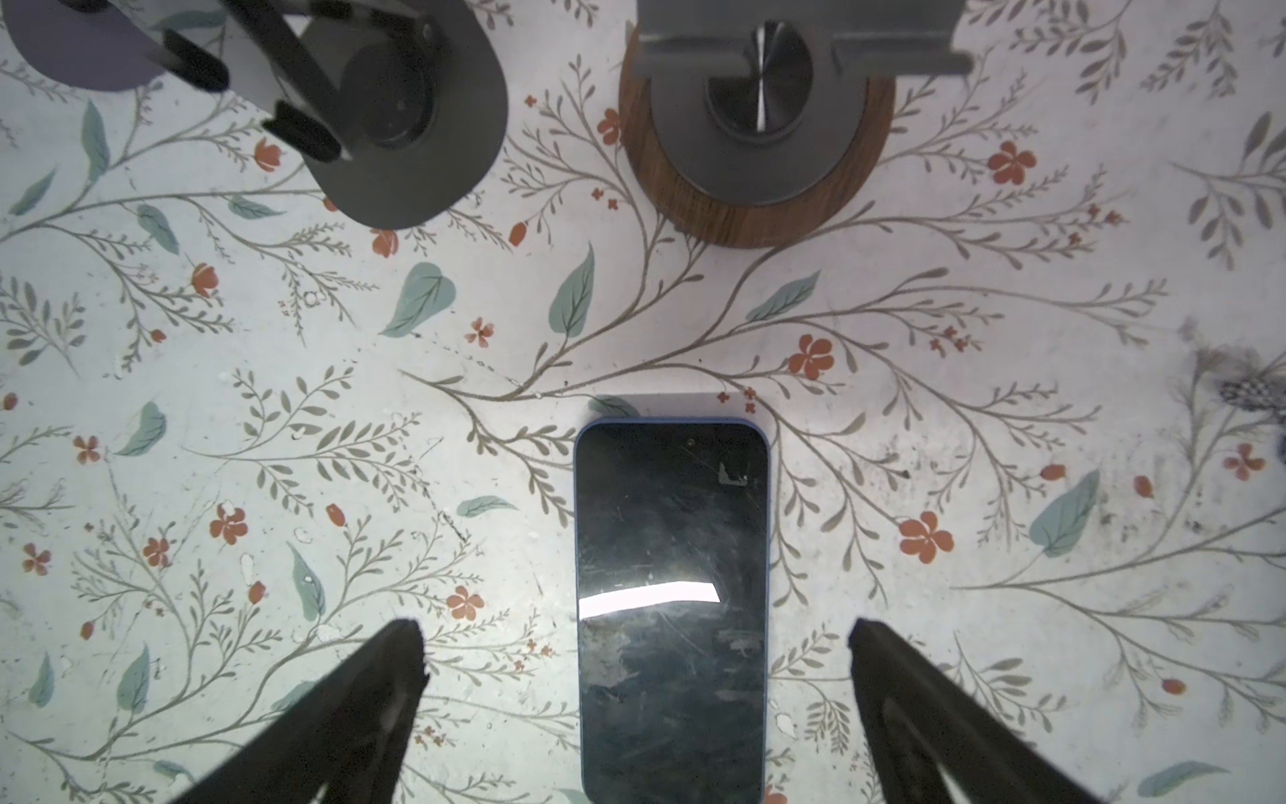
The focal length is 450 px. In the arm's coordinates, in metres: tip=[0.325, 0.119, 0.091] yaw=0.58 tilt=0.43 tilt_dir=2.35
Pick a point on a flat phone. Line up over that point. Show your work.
Flat phone: at (672, 606)
Spot straight below the gripper: (657, 532)
Error right in the picture ≈ 0.005 m
Error up in the picture ≈ -0.026 m
Picture right, in the arm's axes = (cos(yaw), sin(yaw)) = (cos(0.58), sin(0.58)) = (0.836, 0.548)
Picture up, in the arm's axes = (-sin(yaw), cos(yaw)) = (-0.548, 0.836)
Move = error right × picture right + error up × picture up = 0.005 × (0.836, 0.548) + (-0.026) × (-0.548, 0.836) = (0.018, -0.019) m
New position = tip + move = (0.325, 0.119) + (0.018, -0.019) = (0.343, 0.100) m
Distance to move = √(0.018² + (-0.019)²) = 0.026 m
Already lined up (within 0.02 m)? 0.026 ≥ 0.02, so no
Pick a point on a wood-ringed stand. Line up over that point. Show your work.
Wood-ringed stand: at (754, 124)
Spot straight below the gripper: (657, 532)
Error right in the picture ≈ 0.031 m
Error up in the picture ≈ 0.134 m
Picture right, in the arm's axes = (cos(yaw), sin(yaw)) = (cos(0.58), sin(0.58)) = (0.836, 0.548)
Picture up, in the arm's axes = (-sin(yaw), cos(yaw)) = (-0.548, 0.836)
Move = error right × picture right + error up × picture up = 0.031 × (0.836, 0.548) + 0.134 × (-0.548, 0.836) = (-0.048, 0.129) m
New position = tip + move = (0.325, 0.119) + (-0.048, 0.129) = (0.277, 0.248) m
Distance to move = √((-0.048)² + 0.129²) = 0.138 m
Already lined up (within 0.02 m)? 0.138 ≥ 0.02, so no
